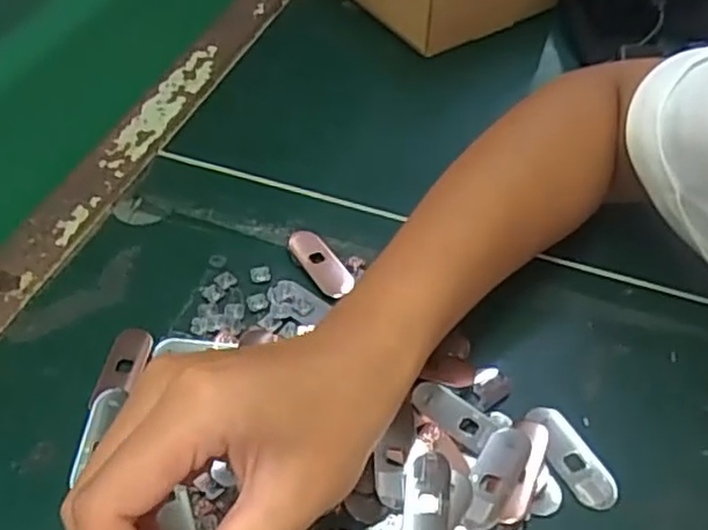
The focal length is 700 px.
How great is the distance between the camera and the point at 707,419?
12.83 inches

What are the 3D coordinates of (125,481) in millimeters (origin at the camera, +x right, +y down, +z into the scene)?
(-63, 60, 191)

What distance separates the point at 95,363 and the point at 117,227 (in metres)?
0.095

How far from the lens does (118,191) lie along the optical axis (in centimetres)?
42.1

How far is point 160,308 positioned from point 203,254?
42 mm

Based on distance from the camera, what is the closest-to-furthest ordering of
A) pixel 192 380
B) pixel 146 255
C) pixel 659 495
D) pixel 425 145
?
1. pixel 192 380
2. pixel 659 495
3. pixel 146 255
4. pixel 425 145

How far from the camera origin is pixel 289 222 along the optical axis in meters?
0.404

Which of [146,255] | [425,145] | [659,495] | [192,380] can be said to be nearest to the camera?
[192,380]

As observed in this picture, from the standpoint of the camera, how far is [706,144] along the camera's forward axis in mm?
310

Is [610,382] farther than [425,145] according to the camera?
No

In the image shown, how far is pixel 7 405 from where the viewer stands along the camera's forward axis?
32.3cm

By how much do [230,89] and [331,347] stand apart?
0.962 ft

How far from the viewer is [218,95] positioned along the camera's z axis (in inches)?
18.98

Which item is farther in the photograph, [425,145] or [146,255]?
[425,145]

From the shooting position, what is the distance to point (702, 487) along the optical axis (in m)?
0.305

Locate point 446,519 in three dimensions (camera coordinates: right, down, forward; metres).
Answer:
(0.037, 0.103, 0.285)

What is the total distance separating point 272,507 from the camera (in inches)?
8.49

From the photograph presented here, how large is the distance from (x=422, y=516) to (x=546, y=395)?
8.7 cm

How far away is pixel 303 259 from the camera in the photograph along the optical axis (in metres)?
0.380

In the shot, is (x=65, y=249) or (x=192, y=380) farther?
(x=65, y=249)

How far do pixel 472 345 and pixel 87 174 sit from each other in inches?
10.20

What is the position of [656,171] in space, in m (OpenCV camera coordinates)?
(0.144, -0.044, 0.342)

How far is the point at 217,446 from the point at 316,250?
0.637 ft
